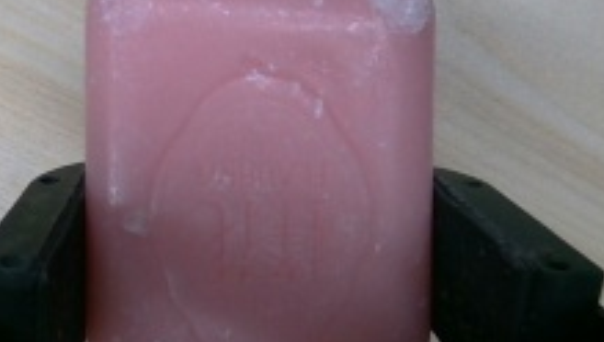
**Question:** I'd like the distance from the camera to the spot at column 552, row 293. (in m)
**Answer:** 0.075 m

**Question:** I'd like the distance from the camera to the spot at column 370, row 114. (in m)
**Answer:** 0.086 m

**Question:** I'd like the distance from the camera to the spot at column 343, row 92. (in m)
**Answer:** 0.085 m

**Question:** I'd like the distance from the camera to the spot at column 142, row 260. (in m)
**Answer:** 0.082 m

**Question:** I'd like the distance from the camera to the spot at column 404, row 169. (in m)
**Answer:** 0.088 m

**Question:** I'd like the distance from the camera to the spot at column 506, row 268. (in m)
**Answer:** 0.078 m

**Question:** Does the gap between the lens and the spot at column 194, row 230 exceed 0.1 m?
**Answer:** No

